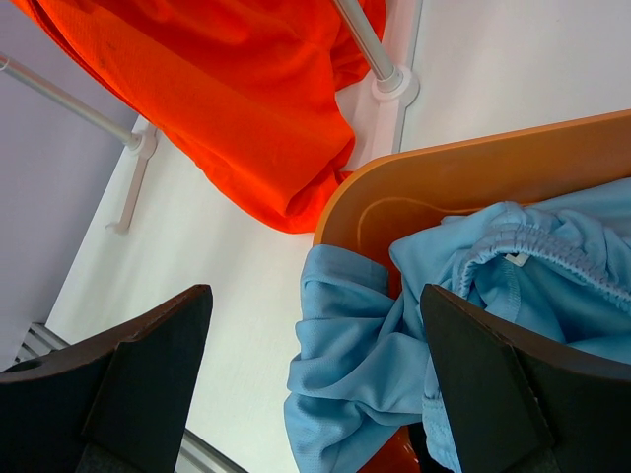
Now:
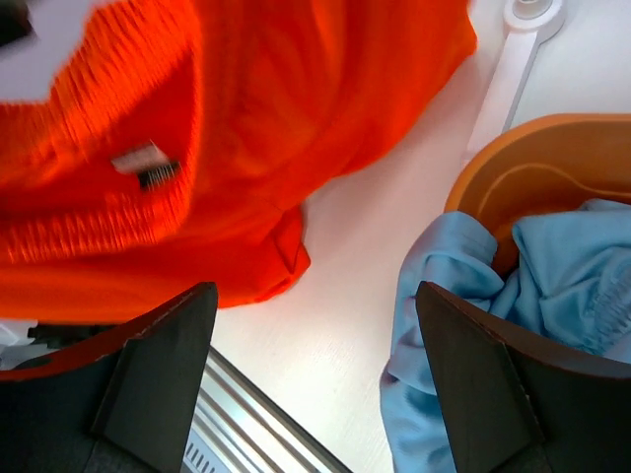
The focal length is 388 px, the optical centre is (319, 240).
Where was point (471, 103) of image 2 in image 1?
[363, 161]
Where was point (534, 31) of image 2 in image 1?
[396, 99]
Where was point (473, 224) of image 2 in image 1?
[343, 253]
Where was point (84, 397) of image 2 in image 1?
on the gripper
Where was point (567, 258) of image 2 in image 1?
[429, 267]
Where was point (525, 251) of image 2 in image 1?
[400, 269]
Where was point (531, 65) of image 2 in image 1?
[403, 123]
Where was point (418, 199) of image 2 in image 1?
hidden
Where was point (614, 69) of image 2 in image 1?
[462, 116]
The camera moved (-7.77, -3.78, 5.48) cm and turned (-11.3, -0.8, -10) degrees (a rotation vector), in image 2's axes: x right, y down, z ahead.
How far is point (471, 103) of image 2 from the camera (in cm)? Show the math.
Same point in image 1: (363, 161)
Lens distortion: small
With the camera's turn undone = (363, 161) rotated by (11.3, 0.8, 10) degrees = (392, 87)
Parallax in x = 392 - 471 = -79 px
Pixels from centre = 392 - 319 = 73 px
Depth = (focal length * move right - pixels from centre * move ahead) / parallax = (388 * (-7.77) - 73 * 5.48) / (-79) = (-3014.76 - 400.04) / (-79) = -3414.8 / (-79) = 43.2 cm
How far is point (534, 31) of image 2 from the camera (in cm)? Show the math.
Same point in image 1: (396, 99)
Lens distortion: small
With the camera's turn undone = (396, 99) rotated by (11.3, 0.8, 10) degrees = (442, 22)
Parallax in x = 442 - 534 = -92 px
Pixels from centre = 442 - 319 = 123 px
Depth = (focal length * move right - pixels from centre * move ahead) / parallax = (388 * (-7.77) - 123 * 5.48) / (-92) = (-3014.76 - 674.04) / (-92) = -3688.8 / (-92) = 40.1 cm
